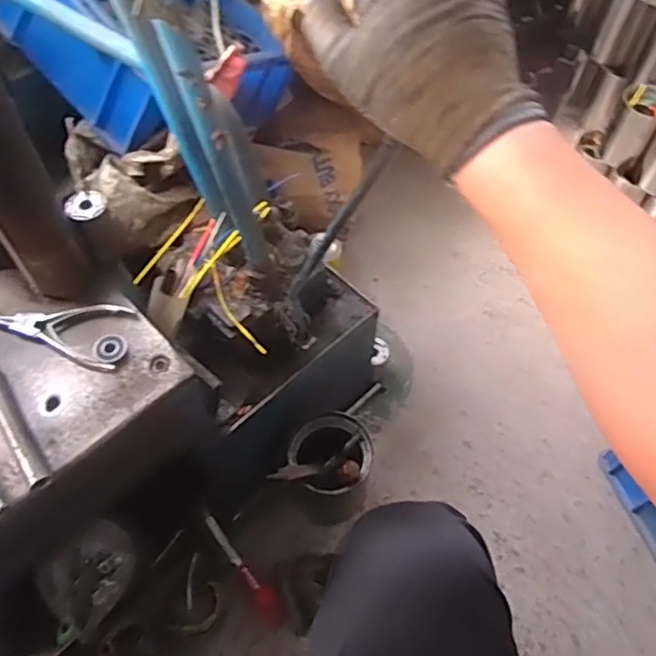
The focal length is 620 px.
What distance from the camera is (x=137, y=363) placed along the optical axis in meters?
0.627

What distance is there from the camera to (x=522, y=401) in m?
1.066

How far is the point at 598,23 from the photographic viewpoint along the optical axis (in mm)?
1327

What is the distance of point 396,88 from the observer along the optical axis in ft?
1.077

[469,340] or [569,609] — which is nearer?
[569,609]

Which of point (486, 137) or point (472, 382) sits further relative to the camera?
point (472, 382)

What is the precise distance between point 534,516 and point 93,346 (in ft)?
2.375

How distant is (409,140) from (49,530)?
53.0 centimetres

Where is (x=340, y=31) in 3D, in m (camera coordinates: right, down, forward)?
(0.007, -0.162, 0.340)

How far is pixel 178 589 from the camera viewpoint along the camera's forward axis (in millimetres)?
903

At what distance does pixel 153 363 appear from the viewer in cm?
63.1

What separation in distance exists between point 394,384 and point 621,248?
80.7 cm

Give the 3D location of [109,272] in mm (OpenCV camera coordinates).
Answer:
(-242, -62, 707)

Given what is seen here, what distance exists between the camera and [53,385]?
620mm

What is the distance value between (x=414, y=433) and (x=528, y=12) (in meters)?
0.937

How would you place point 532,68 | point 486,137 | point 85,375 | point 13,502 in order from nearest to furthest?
point 486,137
point 13,502
point 85,375
point 532,68

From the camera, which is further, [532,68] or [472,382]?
[532,68]

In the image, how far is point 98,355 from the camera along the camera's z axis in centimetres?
62.7

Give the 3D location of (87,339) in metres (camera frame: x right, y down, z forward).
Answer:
(-0.244, 0.012, 0.648)

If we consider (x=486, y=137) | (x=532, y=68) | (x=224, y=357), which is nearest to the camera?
(x=486, y=137)

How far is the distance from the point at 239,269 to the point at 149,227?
142mm

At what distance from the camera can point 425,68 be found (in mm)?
318

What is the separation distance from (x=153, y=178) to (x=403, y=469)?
581 millimetres
